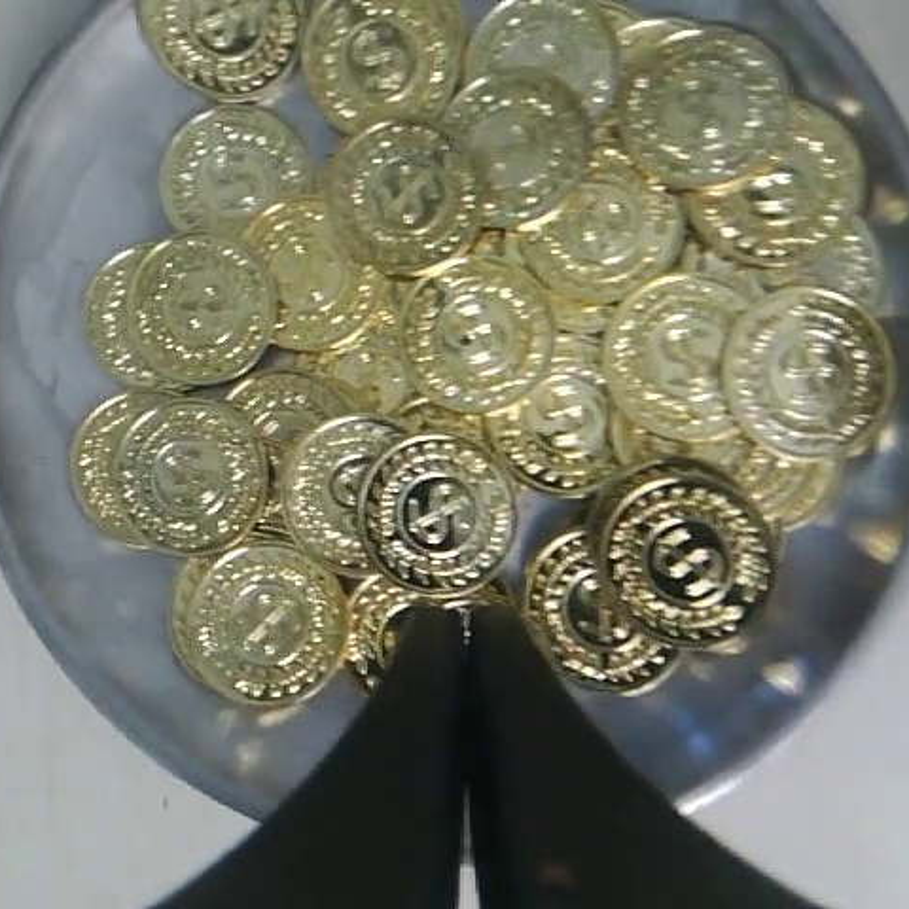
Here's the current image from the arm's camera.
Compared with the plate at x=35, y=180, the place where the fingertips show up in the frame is lower.
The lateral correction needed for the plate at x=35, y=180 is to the left.
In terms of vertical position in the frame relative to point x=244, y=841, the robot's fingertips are further up.
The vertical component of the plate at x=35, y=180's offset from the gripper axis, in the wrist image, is 2.0 inches up.
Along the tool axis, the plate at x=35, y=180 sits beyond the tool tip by 4.2 inches.
